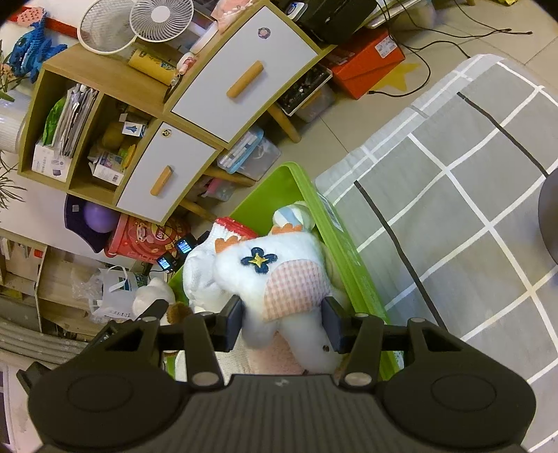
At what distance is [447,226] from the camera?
0.556 ft

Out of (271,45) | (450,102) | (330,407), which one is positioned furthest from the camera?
(271,45)

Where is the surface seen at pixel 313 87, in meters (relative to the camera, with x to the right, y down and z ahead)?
(0.091, -0.436, 0.639)

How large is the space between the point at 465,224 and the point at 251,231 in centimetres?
19.0

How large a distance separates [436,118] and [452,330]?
0.183 metres

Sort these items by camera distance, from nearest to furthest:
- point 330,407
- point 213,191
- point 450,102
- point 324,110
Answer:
point 330,407, point 450,102, point 324,110, point 213,191

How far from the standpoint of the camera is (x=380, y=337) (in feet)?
0.251

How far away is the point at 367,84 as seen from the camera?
2.118 ft

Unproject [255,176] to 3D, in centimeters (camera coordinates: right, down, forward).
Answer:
(-9.2, -23.1, 89.5)

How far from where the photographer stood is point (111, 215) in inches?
34.18

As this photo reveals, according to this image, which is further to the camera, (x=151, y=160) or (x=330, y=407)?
(x=151, y=160)

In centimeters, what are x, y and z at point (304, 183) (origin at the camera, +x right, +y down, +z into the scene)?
(1.8, -4.6, 19.9)

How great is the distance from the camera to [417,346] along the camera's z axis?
0.066m

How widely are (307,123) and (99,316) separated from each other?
5.301ft

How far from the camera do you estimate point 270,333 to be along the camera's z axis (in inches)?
4.85

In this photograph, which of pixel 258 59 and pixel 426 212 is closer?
pixel 426 212

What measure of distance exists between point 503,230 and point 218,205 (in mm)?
1007

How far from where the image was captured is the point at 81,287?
3.806ft

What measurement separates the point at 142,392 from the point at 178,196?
2.834 ft

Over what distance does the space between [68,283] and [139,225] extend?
0.816 m

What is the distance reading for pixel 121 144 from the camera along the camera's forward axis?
28.47 inches

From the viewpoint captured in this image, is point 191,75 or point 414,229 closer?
point 414,229

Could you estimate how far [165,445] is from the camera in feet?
0.108
